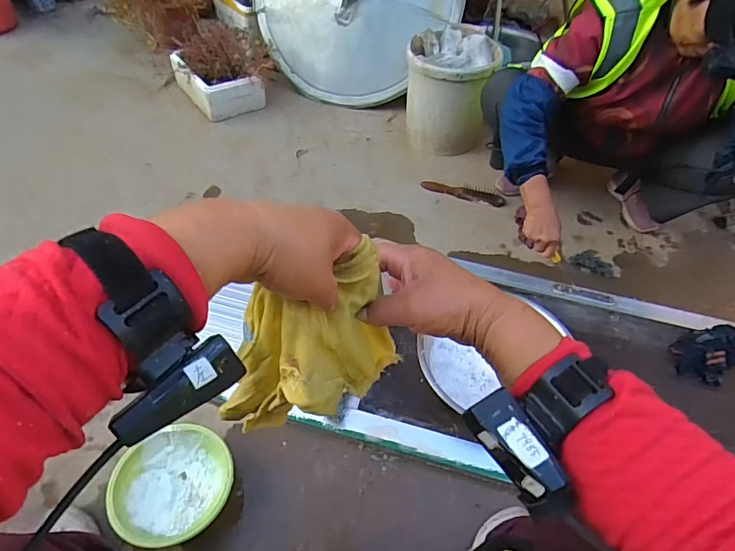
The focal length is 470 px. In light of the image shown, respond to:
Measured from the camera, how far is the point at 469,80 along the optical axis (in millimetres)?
1375

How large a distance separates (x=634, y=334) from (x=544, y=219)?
35.4 centimetres

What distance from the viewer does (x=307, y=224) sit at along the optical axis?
0.282 meters

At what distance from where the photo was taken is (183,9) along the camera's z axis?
191.8 centimetres

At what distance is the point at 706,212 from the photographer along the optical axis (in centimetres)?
142.9

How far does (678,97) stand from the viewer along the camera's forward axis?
1042mm

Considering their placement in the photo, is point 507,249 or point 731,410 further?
point 507,249

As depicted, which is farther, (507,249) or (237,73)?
(237,73)

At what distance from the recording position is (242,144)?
5.124ft

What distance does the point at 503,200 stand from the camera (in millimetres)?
1412

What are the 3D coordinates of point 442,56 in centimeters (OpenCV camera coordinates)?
(24.3, -70.8, 151.3)

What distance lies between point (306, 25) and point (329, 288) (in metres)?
1.708

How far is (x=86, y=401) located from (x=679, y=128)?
1273mm

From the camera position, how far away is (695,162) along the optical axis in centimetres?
112.7

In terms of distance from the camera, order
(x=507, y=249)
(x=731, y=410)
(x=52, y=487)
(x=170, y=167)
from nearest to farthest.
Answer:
(x=52, y=487) < (x=731, y=410) < (x=507, y=249) < (x=170, y=167)

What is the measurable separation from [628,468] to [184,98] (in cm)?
190.0

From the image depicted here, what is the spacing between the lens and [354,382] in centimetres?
39.2

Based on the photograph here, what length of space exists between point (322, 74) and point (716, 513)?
1.813 meters

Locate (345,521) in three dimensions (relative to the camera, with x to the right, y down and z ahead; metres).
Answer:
(-0.039, 0.430, 0.814)

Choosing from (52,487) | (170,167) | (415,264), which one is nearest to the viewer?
(415,264)

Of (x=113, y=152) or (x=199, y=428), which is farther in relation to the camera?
(x=113, y=152)

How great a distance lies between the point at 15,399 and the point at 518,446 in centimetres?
26.6

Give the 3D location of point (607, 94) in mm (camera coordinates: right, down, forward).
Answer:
(555, -419, 1082)
